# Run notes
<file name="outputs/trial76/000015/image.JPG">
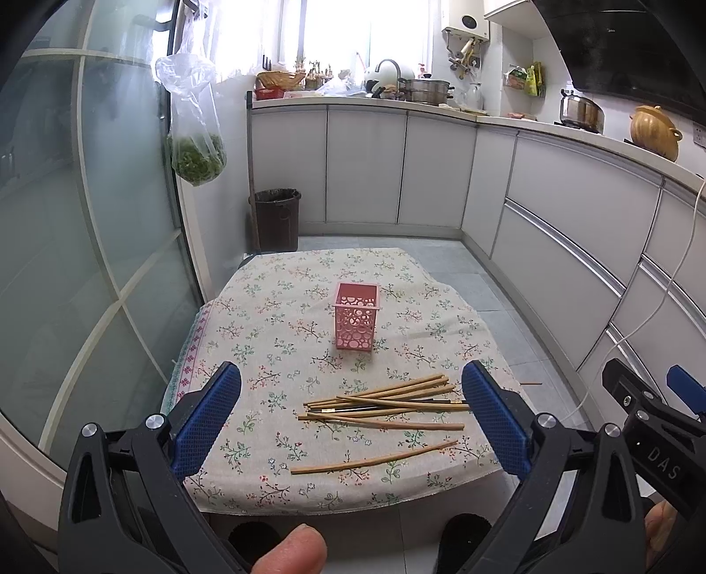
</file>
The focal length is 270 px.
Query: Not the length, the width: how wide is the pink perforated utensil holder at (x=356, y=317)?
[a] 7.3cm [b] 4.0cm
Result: a
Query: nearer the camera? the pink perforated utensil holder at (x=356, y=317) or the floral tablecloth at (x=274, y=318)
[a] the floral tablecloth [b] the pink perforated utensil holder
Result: b
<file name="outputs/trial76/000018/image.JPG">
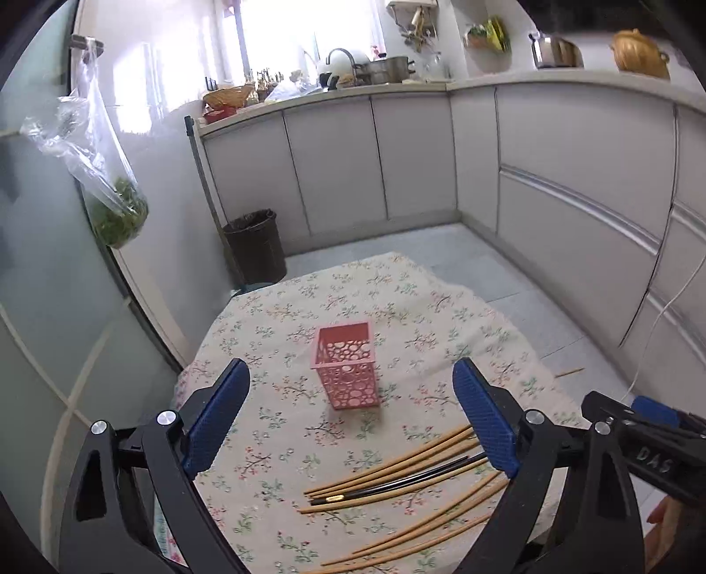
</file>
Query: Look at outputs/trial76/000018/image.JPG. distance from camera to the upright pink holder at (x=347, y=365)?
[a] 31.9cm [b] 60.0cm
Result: a
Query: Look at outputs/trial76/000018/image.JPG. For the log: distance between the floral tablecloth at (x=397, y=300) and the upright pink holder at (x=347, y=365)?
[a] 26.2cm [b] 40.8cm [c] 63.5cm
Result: a
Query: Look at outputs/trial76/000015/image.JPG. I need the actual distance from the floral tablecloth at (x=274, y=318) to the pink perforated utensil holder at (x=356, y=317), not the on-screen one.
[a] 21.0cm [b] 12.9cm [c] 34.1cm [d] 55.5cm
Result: a
